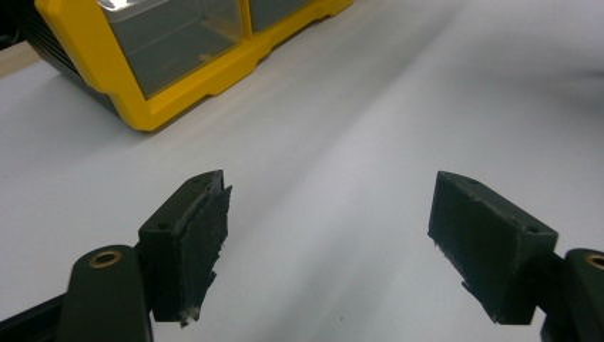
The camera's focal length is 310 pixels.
Prompt: Farther one, the surface at 507,257 or the surface at 519,200?
Response: The surface at 519,200

Prompt: Next, the distance between the surface at 527,91 and the surface at 318,207. (Unit: cm)
Response: 24.9 cm

Prompt: How far away does the surface at 34,151 sit from the point where this was shot, in cm?
Response: 24.4 cm

Prompt: Give me the range from the camera to the surface at 318,207. (Unit: cm)
Response: 22.0 cm

